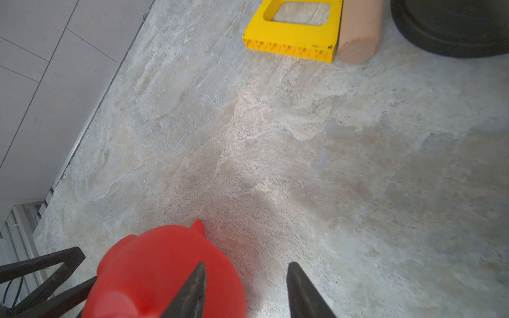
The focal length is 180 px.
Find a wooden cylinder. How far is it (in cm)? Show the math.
Pixel: (358, 33)
Edges: (340, 29), (380, 33)
Size in pixels = √((380 − 340)² + (33 − 29)²) = 40 px
Physical size ≈ 3.2 cm
Distance from the camera = focal length × physical size / size in pixels = 180 × 3.2 / 40 = 14.4 cm
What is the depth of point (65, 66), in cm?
32.9
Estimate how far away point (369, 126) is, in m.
0.159
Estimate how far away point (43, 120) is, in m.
0.347
